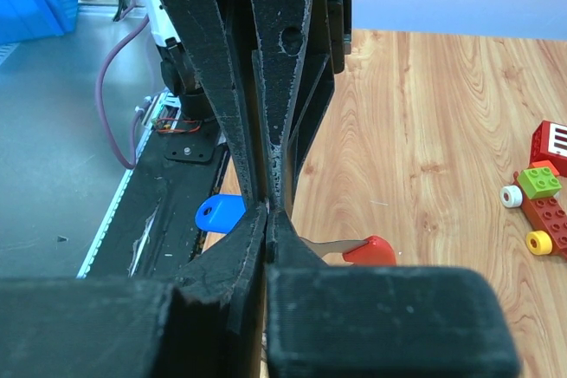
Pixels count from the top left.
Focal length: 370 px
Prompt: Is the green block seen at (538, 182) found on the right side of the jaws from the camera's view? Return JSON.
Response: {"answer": true}

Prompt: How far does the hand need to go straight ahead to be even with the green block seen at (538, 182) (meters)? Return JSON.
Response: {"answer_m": 0.185}

